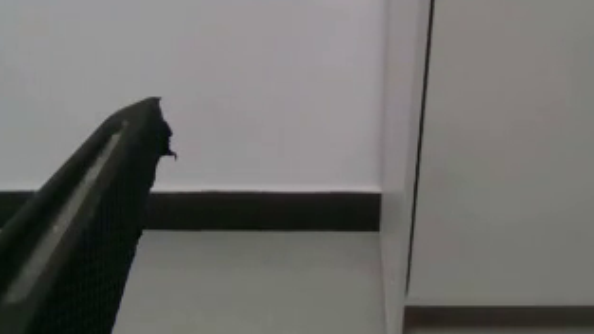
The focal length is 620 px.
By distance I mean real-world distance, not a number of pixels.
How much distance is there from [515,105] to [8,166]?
62.0 cm

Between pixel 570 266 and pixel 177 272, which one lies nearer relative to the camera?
pixel 570 266

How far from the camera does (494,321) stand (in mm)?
684

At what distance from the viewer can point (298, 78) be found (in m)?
0.708

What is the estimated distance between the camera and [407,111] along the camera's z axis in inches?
18.71

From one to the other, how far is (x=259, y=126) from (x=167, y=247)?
201mm

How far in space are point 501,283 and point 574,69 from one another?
0.225m

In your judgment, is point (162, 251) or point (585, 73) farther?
point (162, 251)

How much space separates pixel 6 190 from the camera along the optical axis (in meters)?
0.804

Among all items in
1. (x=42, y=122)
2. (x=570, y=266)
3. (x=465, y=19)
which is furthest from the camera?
(x=42, y=122)

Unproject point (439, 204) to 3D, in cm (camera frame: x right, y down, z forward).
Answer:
(12.0, 3.1, 51.4)

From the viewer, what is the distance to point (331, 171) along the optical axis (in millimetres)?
774

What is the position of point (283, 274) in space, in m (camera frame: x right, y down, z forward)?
(-0.015, 0.131, 0.767)

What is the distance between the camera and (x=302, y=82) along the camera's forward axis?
0.710 metres

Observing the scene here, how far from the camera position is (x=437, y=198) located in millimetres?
510

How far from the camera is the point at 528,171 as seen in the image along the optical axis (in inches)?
19.44

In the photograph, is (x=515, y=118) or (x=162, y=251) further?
(x=162, y=251)

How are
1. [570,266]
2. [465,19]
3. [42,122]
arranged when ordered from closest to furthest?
[465,19] → [570,266] → [42,122]

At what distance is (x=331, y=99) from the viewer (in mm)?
720

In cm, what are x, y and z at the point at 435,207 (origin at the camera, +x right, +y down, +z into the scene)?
(11.7, 3.4, 51.6)

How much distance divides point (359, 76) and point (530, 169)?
0.263m

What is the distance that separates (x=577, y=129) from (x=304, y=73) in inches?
12.85

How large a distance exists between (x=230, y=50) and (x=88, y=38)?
0.512 feet
